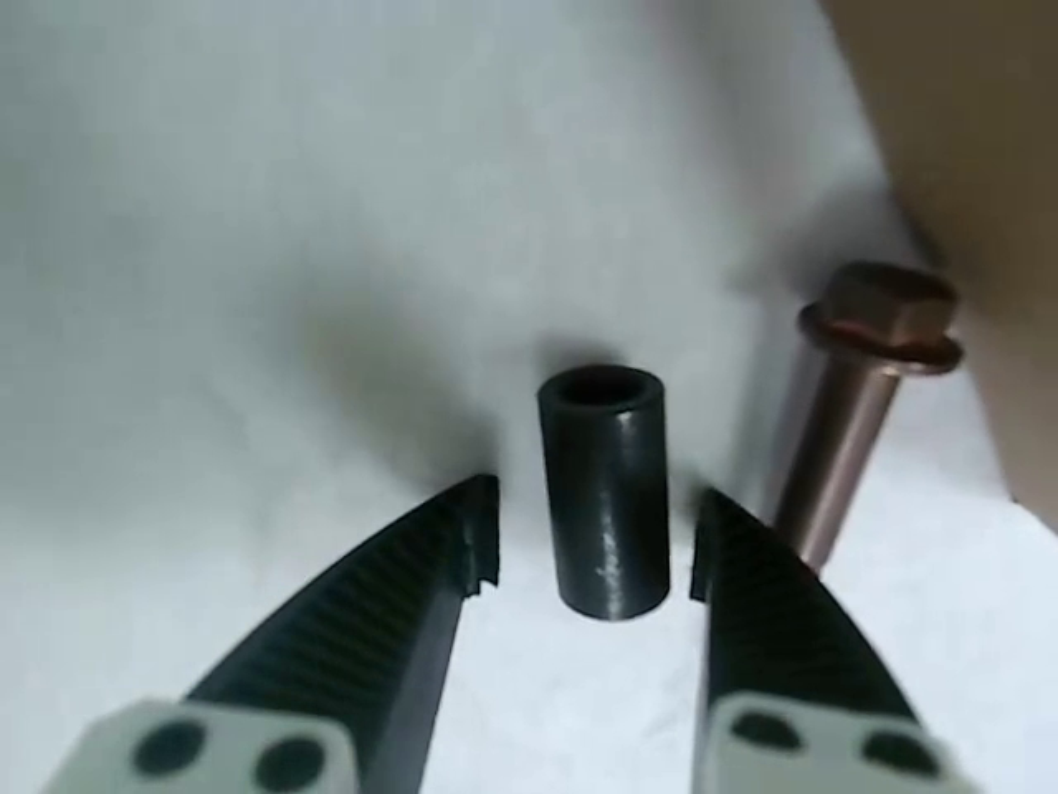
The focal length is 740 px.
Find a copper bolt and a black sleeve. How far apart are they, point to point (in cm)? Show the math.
Copper bolt: pixel (860, 397), depth ≈ 10.8 cm
Black sleeve: pixel (607, 492), depth ≈ 11.3 cm
Offset across the image ≈ 3.9 cm
Depth offset = 11.3 - 10.8 = 0.5 cm
Total distance = sqrt(offset across the image^2 + depth offset^2) = sqrt(3.9^2 + 0.5^2) = 3.9 cm
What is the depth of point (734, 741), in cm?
7.6
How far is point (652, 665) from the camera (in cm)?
14.2
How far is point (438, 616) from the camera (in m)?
0.106
